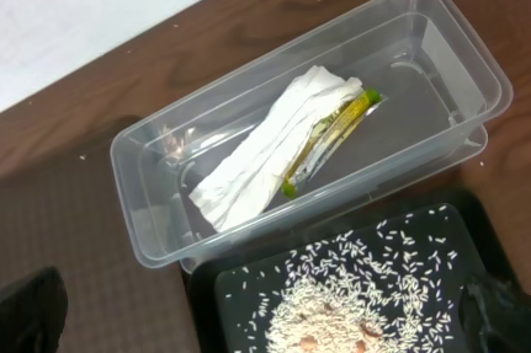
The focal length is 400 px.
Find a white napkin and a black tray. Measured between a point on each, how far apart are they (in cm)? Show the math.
White napkin: pixel (232, 194), depth ≈ 41.0 cm
Black tray: pixel (460, 224), depth ≈ 35.8 cm
Offset in the image plane ≈ 20.9 cm
Depth offset = 41.0 - 35.8 = 5.2 cm
Total distance = √(offset in the image plane² + depth offset²) = √(20.9² + 5.2²) = 21.5 cm
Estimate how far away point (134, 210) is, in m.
0.36
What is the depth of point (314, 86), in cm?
38.1
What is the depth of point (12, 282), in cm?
48.4
